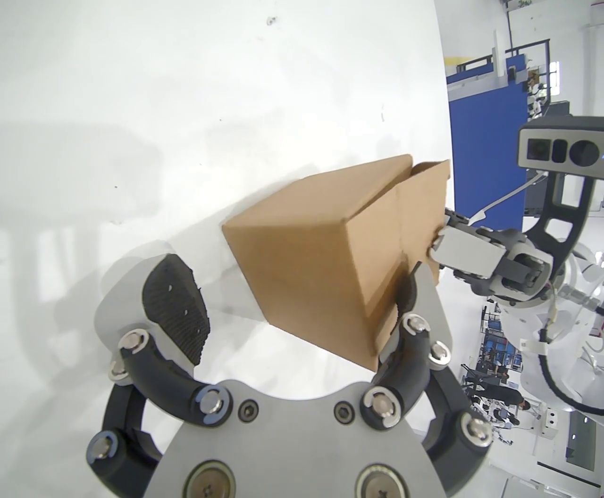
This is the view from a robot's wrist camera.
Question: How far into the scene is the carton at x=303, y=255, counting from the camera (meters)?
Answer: Around 0.098 meters.

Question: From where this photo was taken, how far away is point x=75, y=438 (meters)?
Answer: Around 0.090 meters.

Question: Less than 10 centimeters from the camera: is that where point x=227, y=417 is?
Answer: Yes.

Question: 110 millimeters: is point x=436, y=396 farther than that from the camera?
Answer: No.

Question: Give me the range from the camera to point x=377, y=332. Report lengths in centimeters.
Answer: Around 10.2 centimeters.

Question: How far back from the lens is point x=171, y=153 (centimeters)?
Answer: Around 11.1 centimeters.

